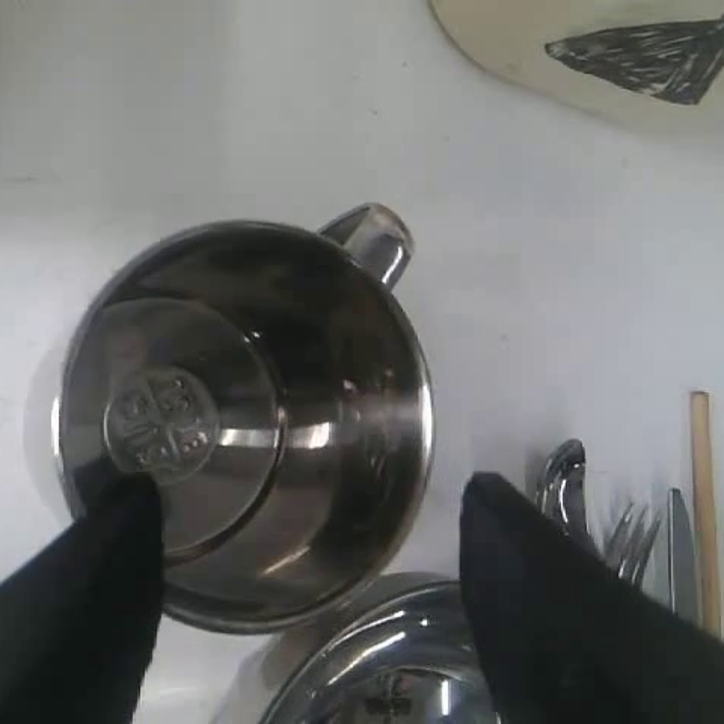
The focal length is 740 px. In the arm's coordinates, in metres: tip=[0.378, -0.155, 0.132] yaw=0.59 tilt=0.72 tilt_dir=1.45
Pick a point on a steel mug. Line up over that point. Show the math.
Steel mug: pixel (251, 417)
Going straight down, the gripper lands at: (111, 492)
Offset right in the image ≈ 0.038 m
Offset up in the image ≈ 0.023 m
Image right, in the arm's axes = (cos(yaw), sin(yaw)) = (cos(0.59), sin(0.59)) = (0.831, 0.556)
Image up, in the arm's axes = (-sin(yaw), cos(yaw)) = (-0.556, 0.831)
Move = offset right · image right + offset up · image up = 0.038 · (0.831, 0.556) + 0.023 · (-0.556, 0.831) = (0.019, 0.040) m
Goal = tip + move = (0.378, -0.155) + (0.019, 0.040) = (0.397, -0.115) m
Distance to move = √(0.019² + 0.040²) = 0.044 m
Lined up before the move (within 0.02 m)? 0.044 ≥ 0.02, so no
